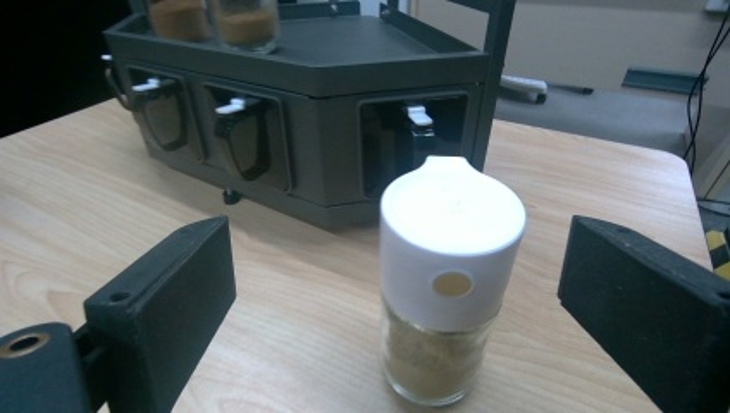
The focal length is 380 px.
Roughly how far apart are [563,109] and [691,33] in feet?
3.001

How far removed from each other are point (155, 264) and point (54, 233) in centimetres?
39.5

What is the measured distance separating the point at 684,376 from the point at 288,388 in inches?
8.68

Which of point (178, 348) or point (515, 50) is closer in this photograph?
point (178, 348)

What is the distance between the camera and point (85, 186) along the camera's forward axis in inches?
16.98

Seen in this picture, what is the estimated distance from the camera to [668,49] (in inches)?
50.33

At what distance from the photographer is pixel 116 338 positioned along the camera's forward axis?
0.061m

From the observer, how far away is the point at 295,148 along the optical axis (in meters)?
0.305

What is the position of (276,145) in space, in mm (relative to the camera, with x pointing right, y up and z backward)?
(-74, 51, -313)

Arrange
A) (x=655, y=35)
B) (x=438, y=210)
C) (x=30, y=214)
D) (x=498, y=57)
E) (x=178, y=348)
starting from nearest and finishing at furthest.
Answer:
1. (x=178, y=348)
2. (x=438, y=210)
3. (x=498, y=57)
4. (x=30, y=214)
5. (x=655, y=35)

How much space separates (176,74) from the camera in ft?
1.109

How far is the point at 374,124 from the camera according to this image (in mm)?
289

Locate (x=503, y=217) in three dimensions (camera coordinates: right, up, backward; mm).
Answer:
(59, -5, -159)

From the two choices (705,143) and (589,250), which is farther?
(705,143)

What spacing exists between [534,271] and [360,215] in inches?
6.15

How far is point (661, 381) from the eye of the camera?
0.072 meters

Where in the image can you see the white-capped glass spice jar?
(450, 284)

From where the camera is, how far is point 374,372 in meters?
0.248
